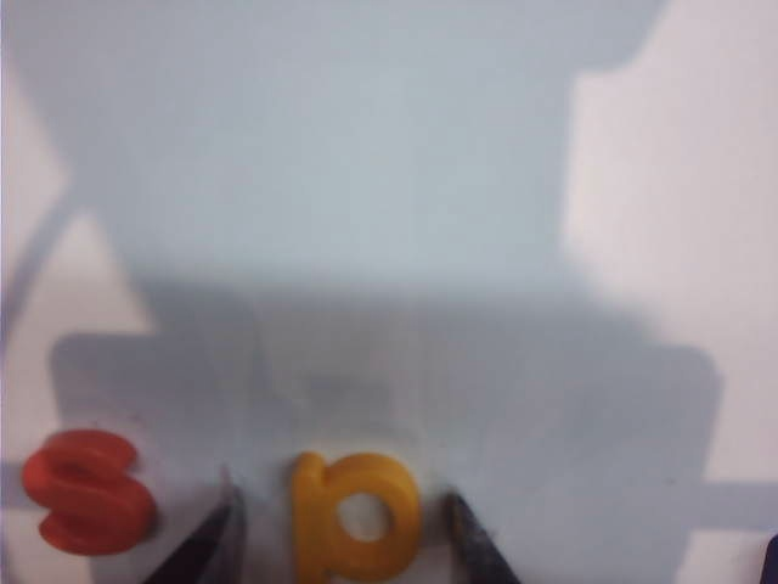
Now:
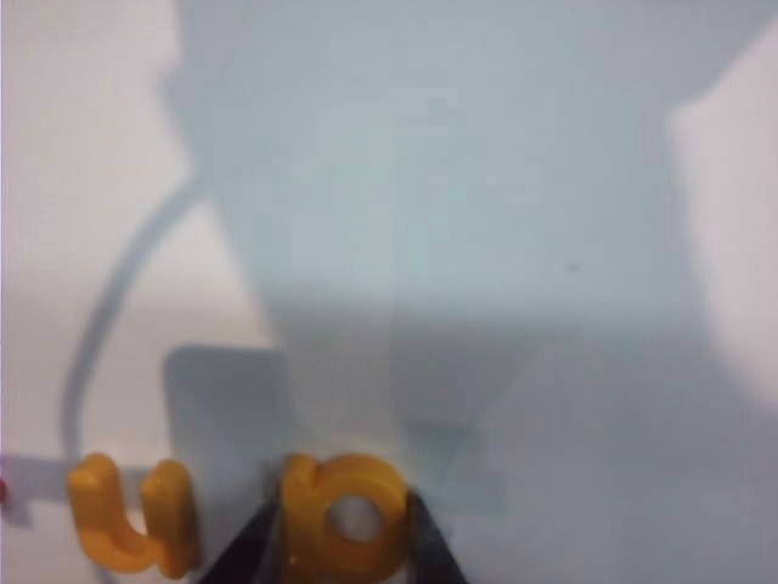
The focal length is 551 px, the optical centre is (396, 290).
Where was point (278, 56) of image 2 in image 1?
out of view
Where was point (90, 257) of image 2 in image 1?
out of view
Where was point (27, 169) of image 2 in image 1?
out of view
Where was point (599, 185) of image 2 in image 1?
out of view
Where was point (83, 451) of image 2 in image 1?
out of view
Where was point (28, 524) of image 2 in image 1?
out of view
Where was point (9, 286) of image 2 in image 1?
out of view
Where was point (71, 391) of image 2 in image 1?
out of view
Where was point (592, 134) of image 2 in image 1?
out of view
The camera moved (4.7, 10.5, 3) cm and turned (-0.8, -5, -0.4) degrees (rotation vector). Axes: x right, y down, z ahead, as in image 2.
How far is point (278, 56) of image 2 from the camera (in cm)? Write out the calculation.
Match in image 1: out of view, so can't triangulate
Estimated depth ≈ 7.8 cm
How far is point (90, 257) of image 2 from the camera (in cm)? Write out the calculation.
Match in image 1: out of view, so can't triangulate
Estimated depth ≈ 9.2 cm
